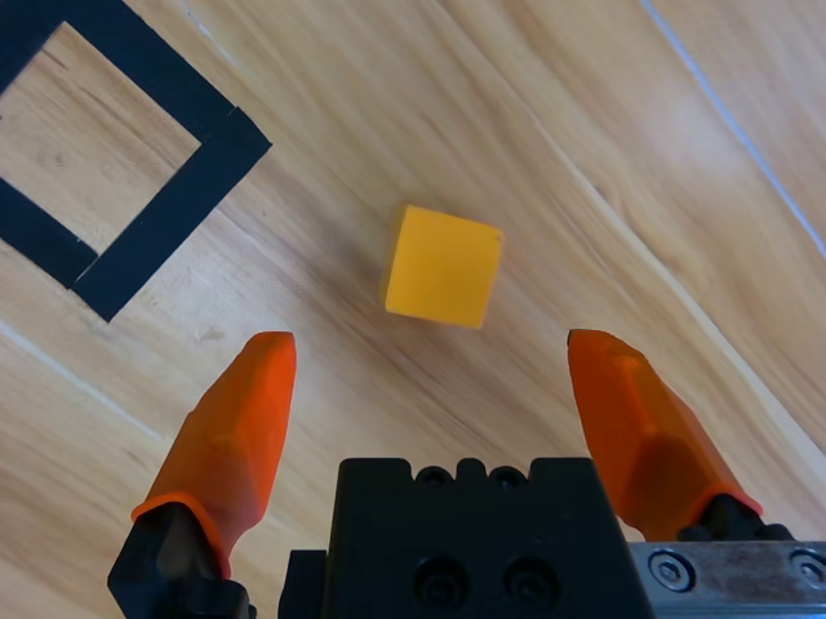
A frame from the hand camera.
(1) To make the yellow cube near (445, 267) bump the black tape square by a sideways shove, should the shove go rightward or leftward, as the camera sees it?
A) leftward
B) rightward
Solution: A)
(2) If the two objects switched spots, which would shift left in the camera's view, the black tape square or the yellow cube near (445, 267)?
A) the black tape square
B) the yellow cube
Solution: B)
